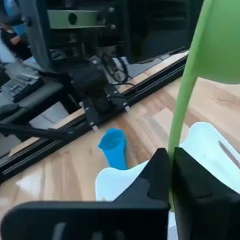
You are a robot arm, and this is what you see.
nearer of the bowl at <239, 40> and the surface at <173, 37> - The bowl at <239, 40>
the surface at <233, 24> camera distance - 78 millimetres
lens-to-surface at <35, 164> distance - 634 millimetres
the surface at <185, 23> range from camera - 132 millimetres
distance from the surface at <173, 37> to the surface at <175, 170> - 93 millimetres
distance from camera to the surface at <139, 125> - 545 millimetres
the surface at <233, 24> distance from the bowl at <239, 40> - 7 millimetres
range to the surface at <175, 170> - 84 millimetres
